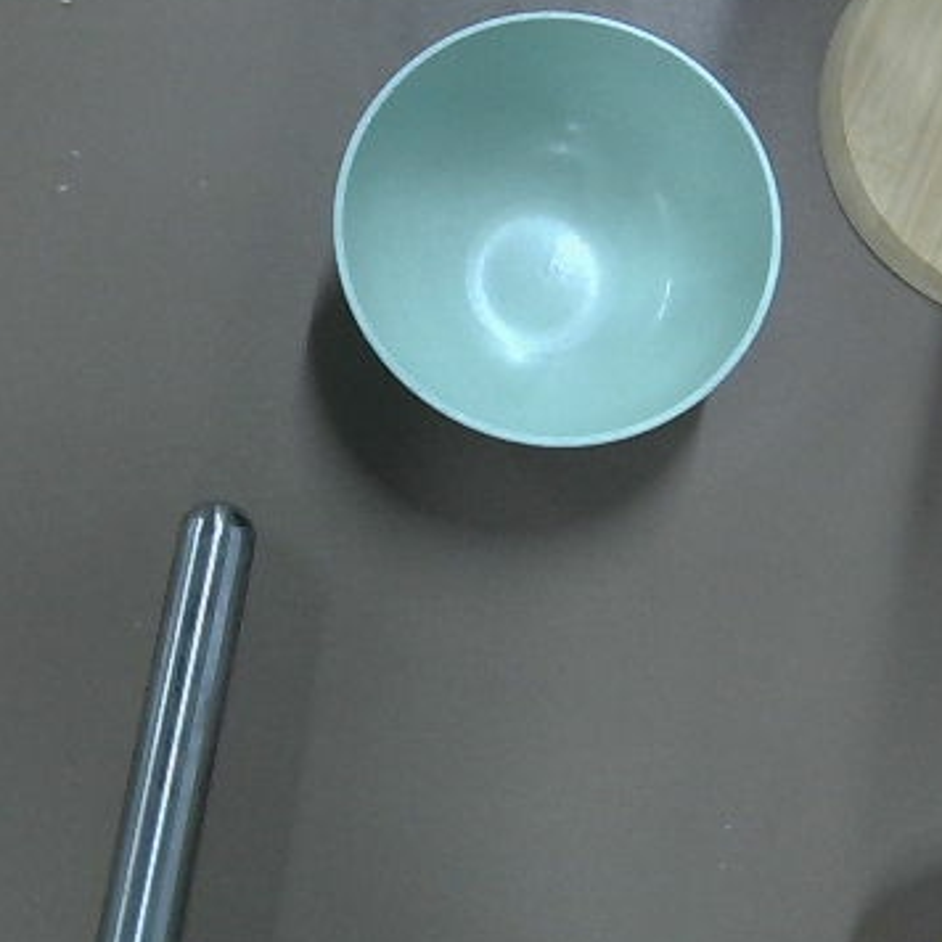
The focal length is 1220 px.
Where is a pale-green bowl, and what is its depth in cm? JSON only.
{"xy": [562, 210], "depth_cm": 41.0}
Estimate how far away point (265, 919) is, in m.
0.384
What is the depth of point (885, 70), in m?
0.424
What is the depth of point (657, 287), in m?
0.402
